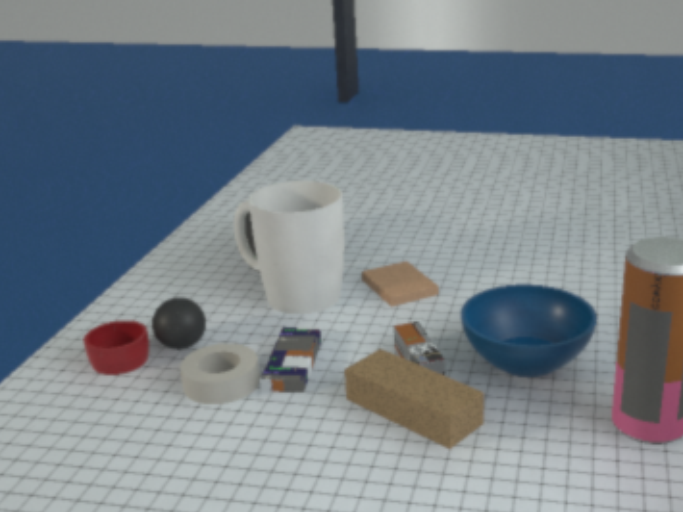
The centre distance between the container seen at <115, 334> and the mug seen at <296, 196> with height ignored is 0.173 metres.
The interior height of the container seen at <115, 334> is 0.019 metres.
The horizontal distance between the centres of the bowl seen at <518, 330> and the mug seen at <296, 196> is 0.226 metres.
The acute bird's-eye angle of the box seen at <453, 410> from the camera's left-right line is 45 degrees.
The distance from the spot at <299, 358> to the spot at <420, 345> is 0.095 metres.
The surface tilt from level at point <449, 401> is 1 degree.
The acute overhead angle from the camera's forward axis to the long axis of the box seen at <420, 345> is 12 degrees.
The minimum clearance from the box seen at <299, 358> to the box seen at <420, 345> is 0.061 metres.
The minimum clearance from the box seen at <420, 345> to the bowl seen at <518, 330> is 0.023 metres.
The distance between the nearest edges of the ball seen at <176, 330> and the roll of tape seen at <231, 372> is 0.024 metres.
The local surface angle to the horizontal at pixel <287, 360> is 0 degrees.
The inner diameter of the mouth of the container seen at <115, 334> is 0.043 metres.
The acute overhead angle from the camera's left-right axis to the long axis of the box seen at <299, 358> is 81 degrees.
